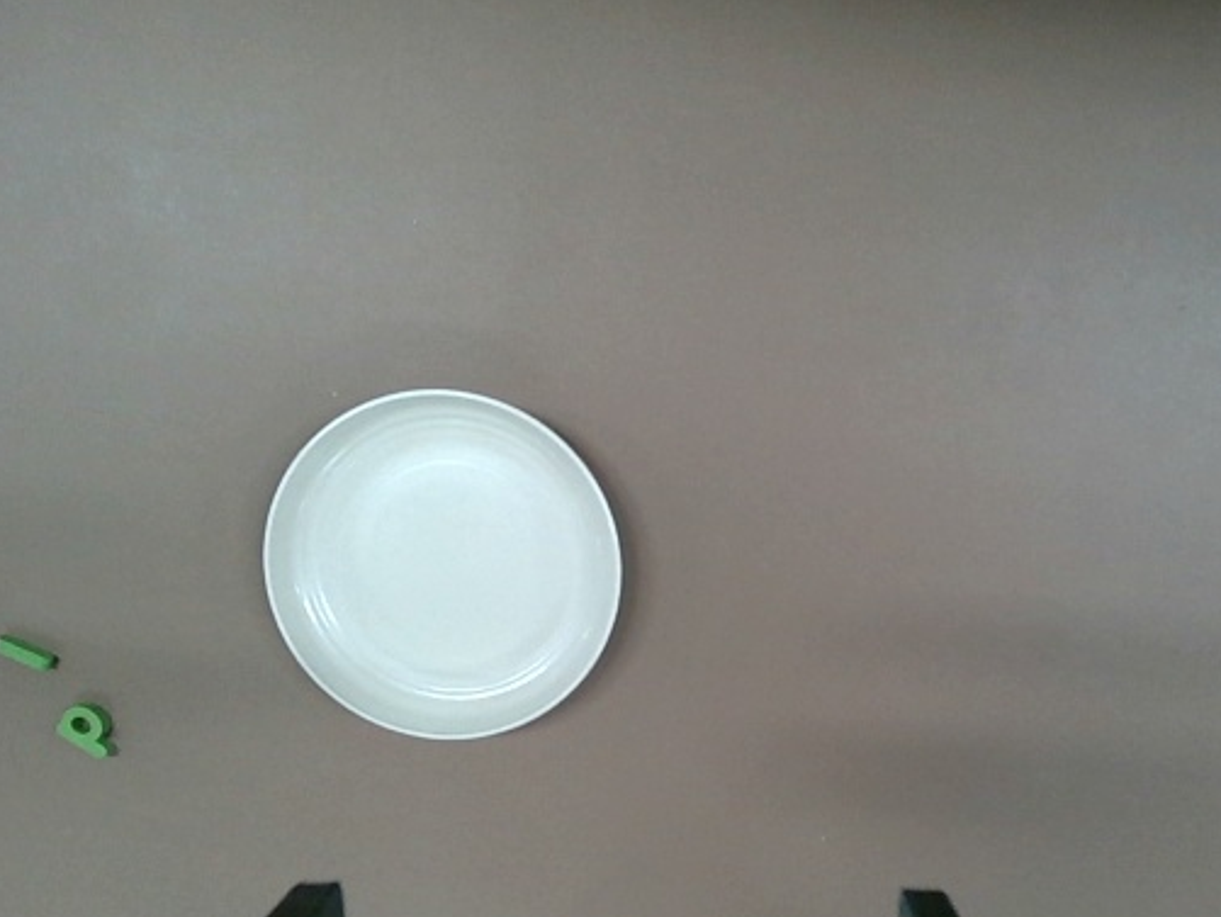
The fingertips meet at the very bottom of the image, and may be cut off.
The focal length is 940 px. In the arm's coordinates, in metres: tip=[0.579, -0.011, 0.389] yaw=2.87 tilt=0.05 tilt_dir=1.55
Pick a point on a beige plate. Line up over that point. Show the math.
Beige plate: at (443, 565)
Going straight down, the gripper lands at: (658, 562)
Gap right in the picture ≈ -0.124 m
Gap up in the picture ≈ 0.002 m
Picture right, in the arm's axes = (cos(yaw), sin(yaw)) = (cos(2.87), sin(2.87)) = (-0.963, 0.268)
Picture up, in the arm's axes = (-sin(yaw), cos(yaw)) = (-0.268, -0.963)
Move = gap right * picture right + gap up * picture up = -0.124 * (-0.963, 0.268) + 0.002 * (-0.268, -0.963) = (0.119, -0.035) m
New position = tip + move = (0.579, -0.011) + (0.119, -0.035) = (0.698, -0.046) m
Length of the move = sqrt(0.119^2 + (-0.035)^2) = 0.124 m
Lined up before the move (within 0.02 m)? 0.124 >= 0.02, so no
